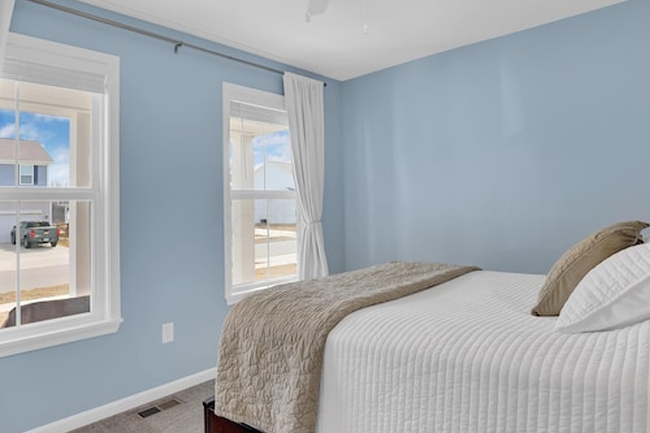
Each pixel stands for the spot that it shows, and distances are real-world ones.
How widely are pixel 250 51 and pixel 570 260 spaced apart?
8.75ft

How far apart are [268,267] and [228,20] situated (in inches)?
75.8

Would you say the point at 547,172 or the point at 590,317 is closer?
the point at 590,317

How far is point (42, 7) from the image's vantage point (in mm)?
2247

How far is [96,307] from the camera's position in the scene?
2.54 metres

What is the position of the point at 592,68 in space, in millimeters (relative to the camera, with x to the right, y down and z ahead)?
(1709, -953, 2957)

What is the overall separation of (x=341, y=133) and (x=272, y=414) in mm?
3101

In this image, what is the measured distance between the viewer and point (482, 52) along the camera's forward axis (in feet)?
11.2

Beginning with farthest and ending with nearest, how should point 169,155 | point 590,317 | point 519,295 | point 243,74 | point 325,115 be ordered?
point 325,115
point 243,74
point 169,155
point 519,295
point 590,317

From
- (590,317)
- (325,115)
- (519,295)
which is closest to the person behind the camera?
(590,317)

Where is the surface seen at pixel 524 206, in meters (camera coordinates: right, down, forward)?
(1.42, -0.07, 3.24)

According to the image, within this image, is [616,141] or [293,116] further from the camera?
[293,116]

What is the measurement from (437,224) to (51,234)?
2819 millimetres

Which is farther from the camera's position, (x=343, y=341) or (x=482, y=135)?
(x=482, y=135)

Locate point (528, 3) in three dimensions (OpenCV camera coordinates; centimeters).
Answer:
(124, -131, 279)

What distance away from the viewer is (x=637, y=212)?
2.80 meters

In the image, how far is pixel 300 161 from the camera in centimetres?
372

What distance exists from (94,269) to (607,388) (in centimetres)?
253

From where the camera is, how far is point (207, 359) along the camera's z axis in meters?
3.04

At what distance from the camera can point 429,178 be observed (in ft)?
12.2

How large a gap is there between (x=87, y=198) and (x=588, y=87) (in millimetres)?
3235

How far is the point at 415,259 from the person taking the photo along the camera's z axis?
380cm

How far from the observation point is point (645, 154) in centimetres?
278
